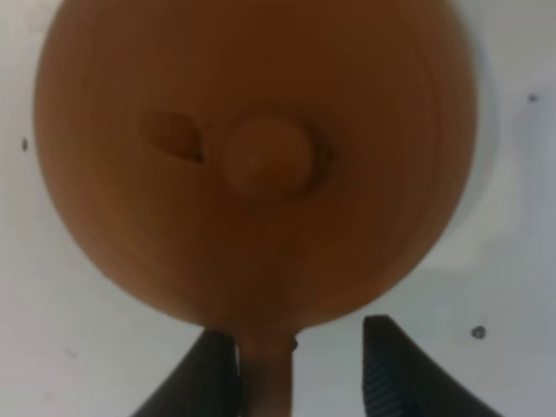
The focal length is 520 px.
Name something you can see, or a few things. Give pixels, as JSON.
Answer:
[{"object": "brown teapot", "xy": [254, 166]}]

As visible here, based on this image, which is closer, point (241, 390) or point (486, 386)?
point (241, 390)

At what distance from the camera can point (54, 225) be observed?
0.507 ft

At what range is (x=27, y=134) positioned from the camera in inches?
5.82

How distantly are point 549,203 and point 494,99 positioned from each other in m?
0.04

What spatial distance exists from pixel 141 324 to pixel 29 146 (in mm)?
62

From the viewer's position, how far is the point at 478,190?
0.529 ft

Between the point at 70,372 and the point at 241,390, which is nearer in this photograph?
the point at 241,390

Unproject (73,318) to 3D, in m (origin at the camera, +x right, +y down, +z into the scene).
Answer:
(-0.062, 0.033, 0.162)

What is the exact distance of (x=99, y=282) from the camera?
6.29 inches

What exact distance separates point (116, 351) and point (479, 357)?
0.388ft

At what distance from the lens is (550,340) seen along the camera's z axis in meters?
0.18

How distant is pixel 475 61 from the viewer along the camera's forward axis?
15.1 centimetres

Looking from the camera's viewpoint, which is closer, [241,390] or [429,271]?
[241,390]

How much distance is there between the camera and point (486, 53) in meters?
0.15

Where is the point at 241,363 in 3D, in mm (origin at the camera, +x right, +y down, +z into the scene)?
(-7, 32, 111)

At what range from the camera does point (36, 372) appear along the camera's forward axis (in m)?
0.17

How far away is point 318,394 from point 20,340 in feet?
0.31
